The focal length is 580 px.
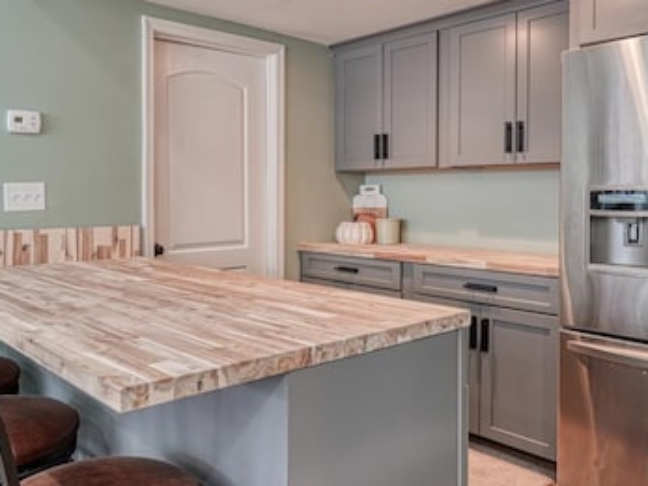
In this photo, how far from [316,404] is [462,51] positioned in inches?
98.4

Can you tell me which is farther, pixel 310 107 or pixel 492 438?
pixel 310 107

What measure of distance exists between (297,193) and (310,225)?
24 cm

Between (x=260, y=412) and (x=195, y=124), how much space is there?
2268mm

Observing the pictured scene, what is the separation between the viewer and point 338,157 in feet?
12.5

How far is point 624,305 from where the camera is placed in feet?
7.38

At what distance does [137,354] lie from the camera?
3.31 feet

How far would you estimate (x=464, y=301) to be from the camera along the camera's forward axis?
2.93 metres

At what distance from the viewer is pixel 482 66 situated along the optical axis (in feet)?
10.00

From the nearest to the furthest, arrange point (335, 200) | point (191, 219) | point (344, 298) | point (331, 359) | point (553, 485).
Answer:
point (331, 359) < point (344, 298) < point (553, 485) < point (191, 219) < point (335, 200)

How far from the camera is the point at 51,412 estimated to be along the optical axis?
149cm

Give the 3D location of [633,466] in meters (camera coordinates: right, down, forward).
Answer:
(1.11, 0.80, 2.26)

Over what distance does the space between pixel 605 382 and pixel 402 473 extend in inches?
50.9

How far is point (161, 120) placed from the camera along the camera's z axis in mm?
2966

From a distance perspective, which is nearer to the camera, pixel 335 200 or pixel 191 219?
pixel 191 219

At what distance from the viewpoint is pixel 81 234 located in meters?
2.61

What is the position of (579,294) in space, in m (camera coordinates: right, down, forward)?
(0.98, 0.19, 2.36)

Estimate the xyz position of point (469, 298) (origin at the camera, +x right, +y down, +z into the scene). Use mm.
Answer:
(690, 257, 2897)

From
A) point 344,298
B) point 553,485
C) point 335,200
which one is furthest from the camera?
point 335,200

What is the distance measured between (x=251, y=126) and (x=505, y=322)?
1.75 metres

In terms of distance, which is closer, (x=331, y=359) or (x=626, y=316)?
(x=331, y=359)

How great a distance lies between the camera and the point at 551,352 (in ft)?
8.70

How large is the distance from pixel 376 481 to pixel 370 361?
0.85 ft
